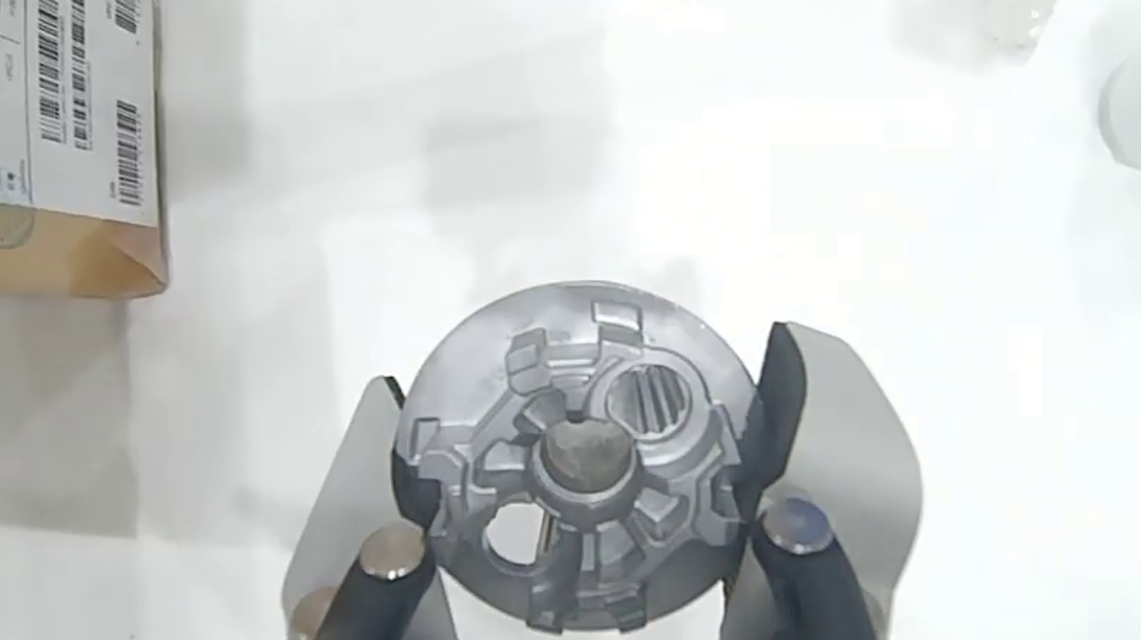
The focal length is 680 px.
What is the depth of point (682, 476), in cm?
10.1
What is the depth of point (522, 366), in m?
0.101
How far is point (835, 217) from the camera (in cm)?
22.5
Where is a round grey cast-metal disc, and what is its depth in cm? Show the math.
Pixel: (586, 402)
Endpoints: (549, 629), (596, 284)
Span in the image = sqrt((596 - 549)**2 + (629 - 284)**2) = 348 px
True span ~ 5.4 cm
Depth = focal length * true span / span in the image = 680 * 5.4 / 348 = 10.6 cm
